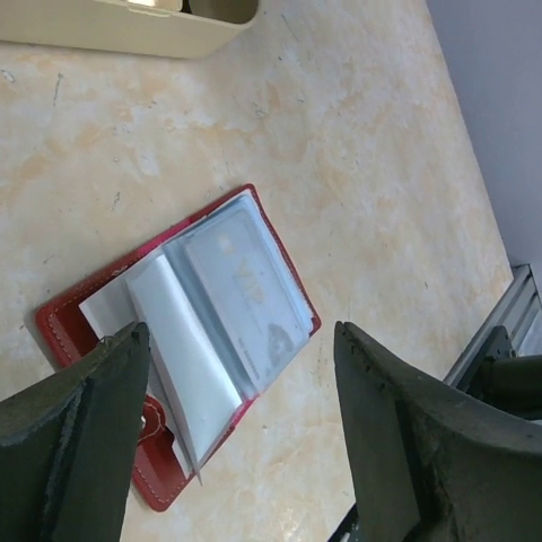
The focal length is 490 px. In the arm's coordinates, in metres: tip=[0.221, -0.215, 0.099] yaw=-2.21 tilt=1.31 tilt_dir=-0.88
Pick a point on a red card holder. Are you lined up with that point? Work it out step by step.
Red card holder: pixel (160, 480)
Going straight down, the gripper lands at: (100, 367)
Gap right in the image ~ 0.032 m
Gap up in the image ~ -0.046 m
Image right, in the arm's axes = (cos(yaw), sin(yaw)) = (cos(-2.21), sin(-2.21)) = (-0.597, -0.803)
Image up, in the arm's axes = (-sin(yaw), cos(yaw)) = (0.803, -0.597)
Move = gap right * image right + gap up * image up = 0.032 * (-0.597, -0.803) + (-0.046) * (0.803, -0.597) = (-0.056, 0.002) m
Target = tip + move = (0.221, -0.215) + (-0.056, 0.002) = (0.165, -0.213) m
Length of the move = sqrt((-0.056)**2 + 0.002**2) = 0.056 m
Lined up (within 0.02 m)? 0.056 >= 0.02, so no
